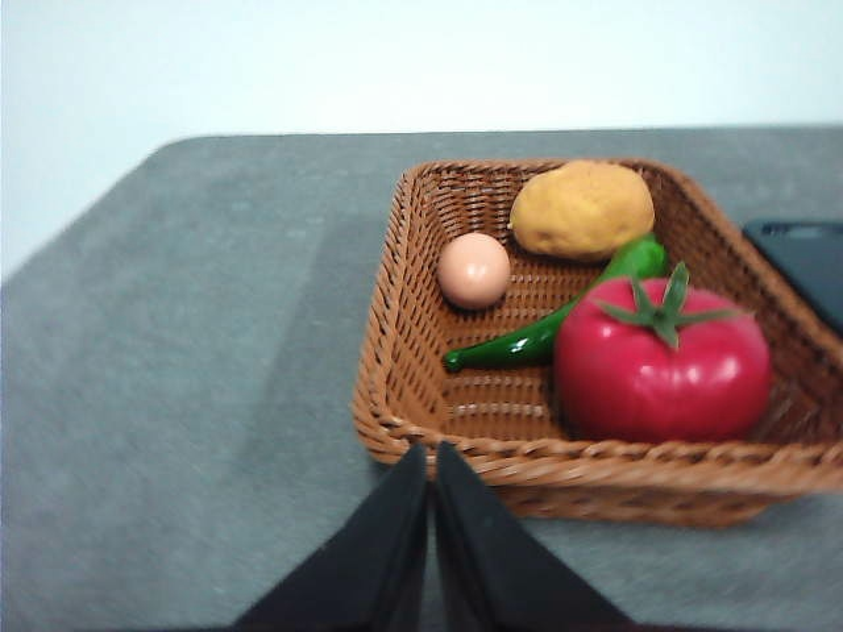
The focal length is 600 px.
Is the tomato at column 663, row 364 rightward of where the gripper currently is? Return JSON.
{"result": true}

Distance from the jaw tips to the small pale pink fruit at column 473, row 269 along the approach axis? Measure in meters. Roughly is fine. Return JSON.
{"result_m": 0.22}

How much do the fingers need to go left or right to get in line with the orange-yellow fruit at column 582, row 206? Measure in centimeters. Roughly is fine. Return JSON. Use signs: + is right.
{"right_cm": 9}

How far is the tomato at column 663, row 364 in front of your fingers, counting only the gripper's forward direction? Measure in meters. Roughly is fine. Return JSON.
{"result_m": 0.10}

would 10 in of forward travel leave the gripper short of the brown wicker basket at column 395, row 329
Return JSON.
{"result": false}

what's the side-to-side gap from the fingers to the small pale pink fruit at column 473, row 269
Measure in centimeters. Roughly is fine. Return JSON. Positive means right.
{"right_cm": 2}

